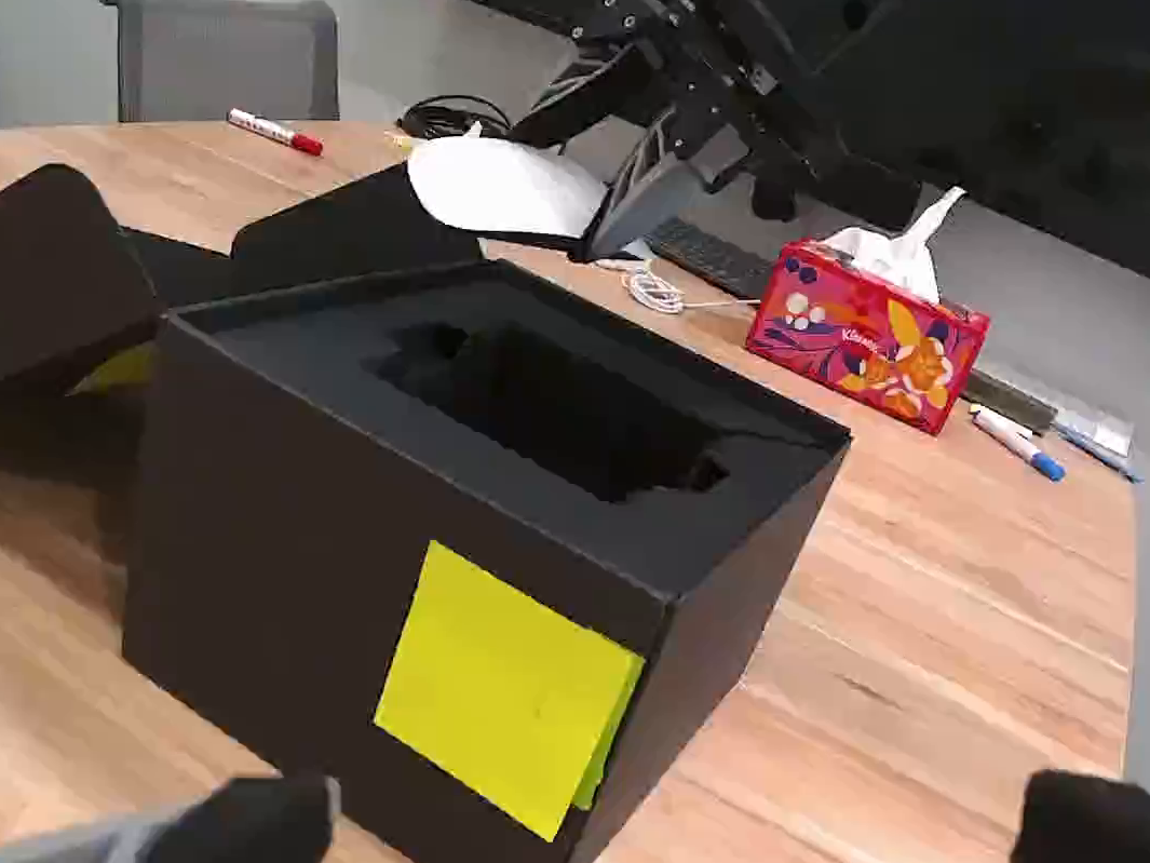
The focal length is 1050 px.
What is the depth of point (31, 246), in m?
0.366
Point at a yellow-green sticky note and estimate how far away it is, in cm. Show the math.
Position in the image: (505, 705)
Edges: (399, 639), (606, 755)
Apparent size = sqrt((606 - 399)^2 + (755 - 639)^2) = 237 px
Physical size: about 8.3 cm
Depth = focal length * physical size / apparent size = 1050 * 8.3 / 237 = 36.8 cm
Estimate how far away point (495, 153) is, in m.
0.425
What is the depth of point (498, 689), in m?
0.354
